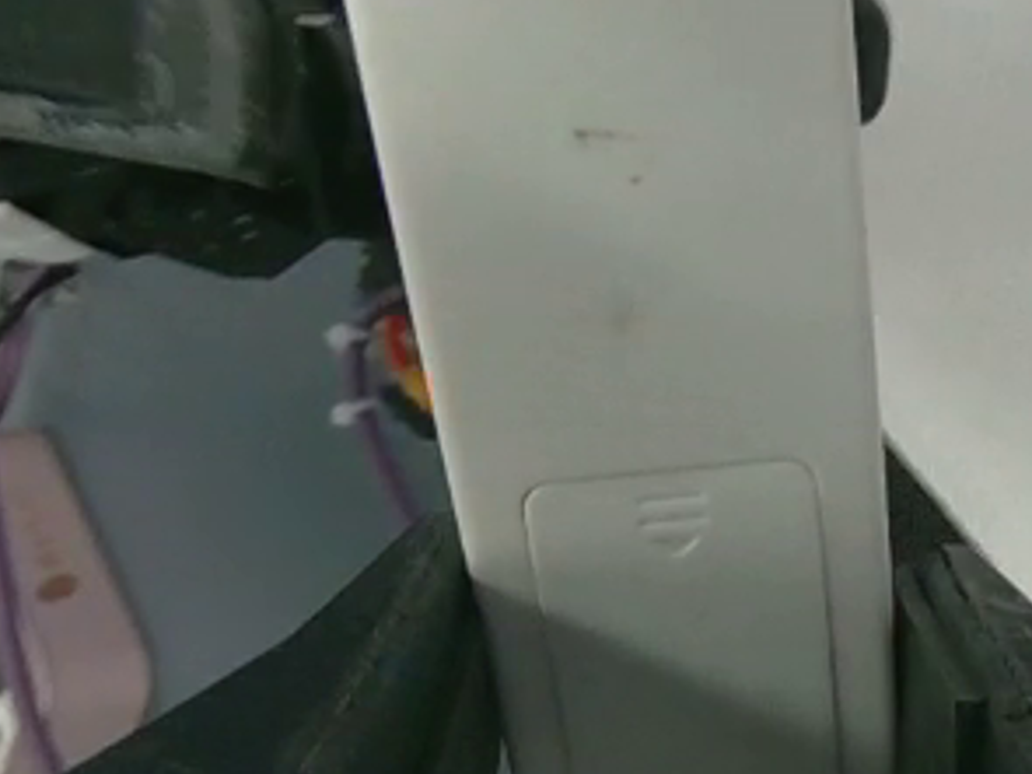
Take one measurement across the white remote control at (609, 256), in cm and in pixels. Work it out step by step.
Actual span: about 3.4 cm
Edge pixels: (407, 273), (861, 237)
Span in the image = sqrt((861 - 407)^2 + (273 - 237)^2) = 455 px
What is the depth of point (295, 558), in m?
0.591
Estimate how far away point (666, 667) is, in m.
0.129
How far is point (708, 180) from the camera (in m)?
0.111
